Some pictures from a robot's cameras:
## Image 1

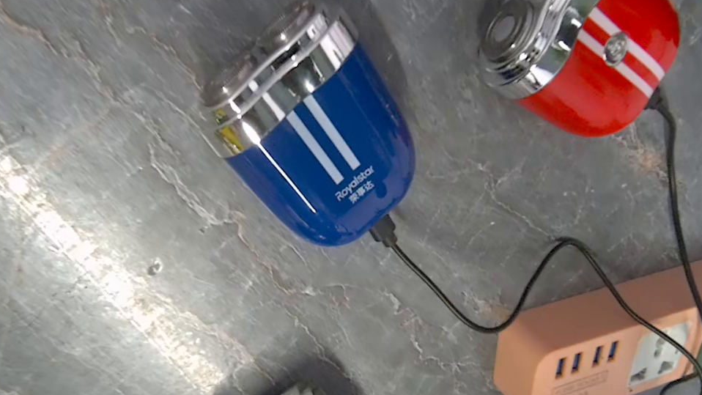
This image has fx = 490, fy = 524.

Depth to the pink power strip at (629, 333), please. 0.246 metres
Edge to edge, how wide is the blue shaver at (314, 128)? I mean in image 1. 0.068 metres
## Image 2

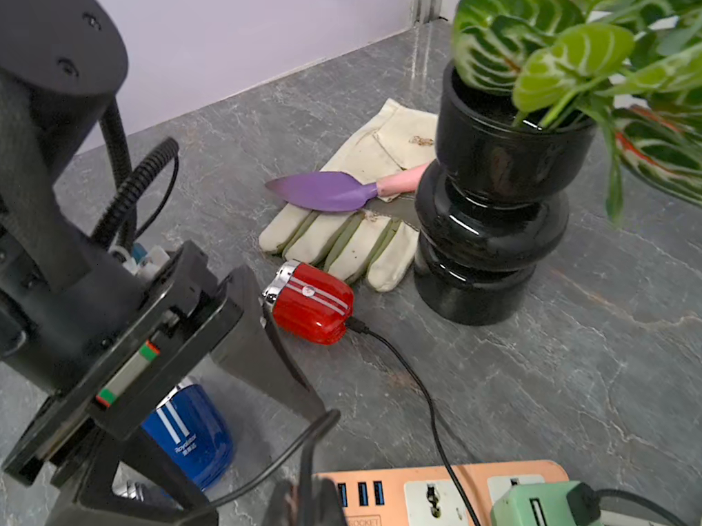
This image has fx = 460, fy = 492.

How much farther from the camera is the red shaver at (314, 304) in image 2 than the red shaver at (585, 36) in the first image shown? 0.199 metres
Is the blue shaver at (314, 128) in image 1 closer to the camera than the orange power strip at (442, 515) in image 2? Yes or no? Yes
